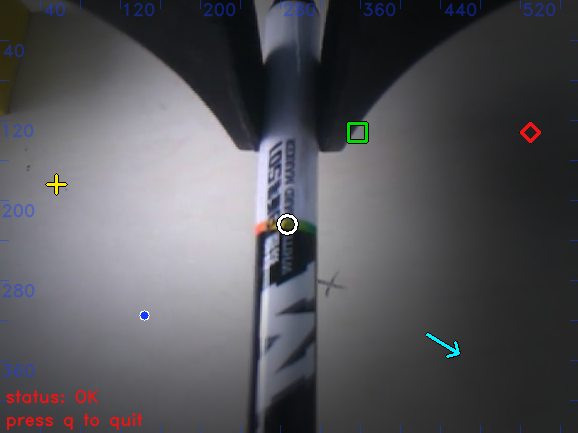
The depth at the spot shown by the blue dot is sixteen centimetres.
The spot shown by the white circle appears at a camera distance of ten centimetres.
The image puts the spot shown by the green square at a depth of sixteen centimetres.
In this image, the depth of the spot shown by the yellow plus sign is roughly eighteen centimetres.
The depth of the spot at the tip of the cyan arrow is thirteen centimetres.
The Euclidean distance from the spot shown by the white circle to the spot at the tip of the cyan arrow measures seven centimetres.
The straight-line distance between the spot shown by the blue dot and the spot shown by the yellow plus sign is seven centimetres.
